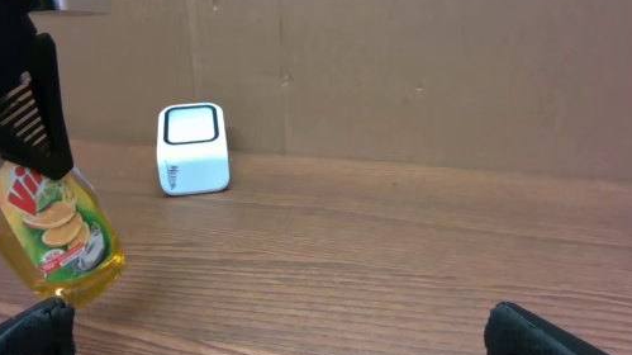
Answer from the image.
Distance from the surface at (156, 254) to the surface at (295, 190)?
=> 19.8 centimeters.
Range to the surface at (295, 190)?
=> 54.5 centimeters.
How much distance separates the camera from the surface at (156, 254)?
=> 41.8 centimeters.
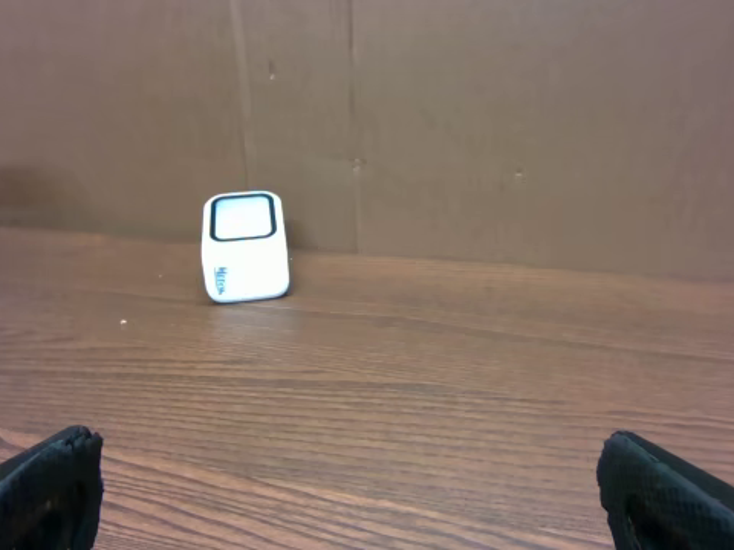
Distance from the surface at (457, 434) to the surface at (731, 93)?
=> 43.6 centimeters.
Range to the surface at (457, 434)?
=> 35.5 centimeters.
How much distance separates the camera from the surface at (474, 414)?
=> 37.3 centimeters.
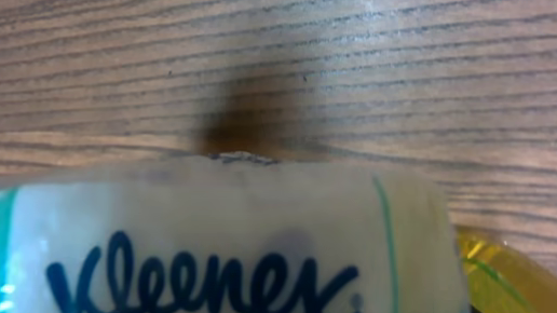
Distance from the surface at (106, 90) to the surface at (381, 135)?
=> 12.9 centimeters.
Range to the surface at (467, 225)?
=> 16.8 centimeters.
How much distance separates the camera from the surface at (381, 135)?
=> 16.1 centimeters.
